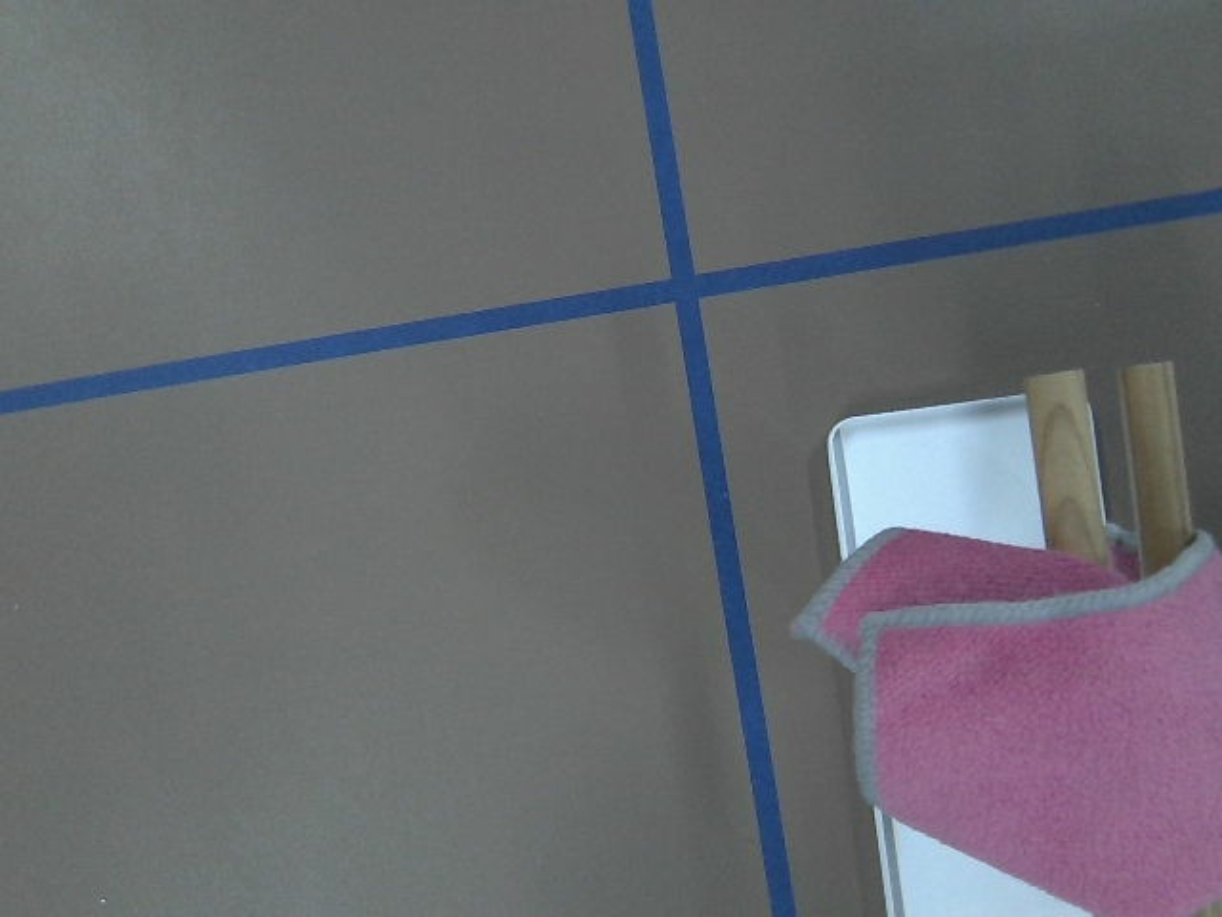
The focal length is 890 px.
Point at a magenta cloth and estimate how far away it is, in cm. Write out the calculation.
Pixel: (1041, 688)
Endpoints: (1008, 547), (1008, 872)
Apparent span = 872 - 547 = 325 px
True span ≈ 8.4 cm
Distance from the camera = focal length * true span / apparent span = 890 * 8.4 / 325 = 23.0 cm
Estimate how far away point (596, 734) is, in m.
0.374
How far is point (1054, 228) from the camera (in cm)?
36.9
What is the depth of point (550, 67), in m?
0.378
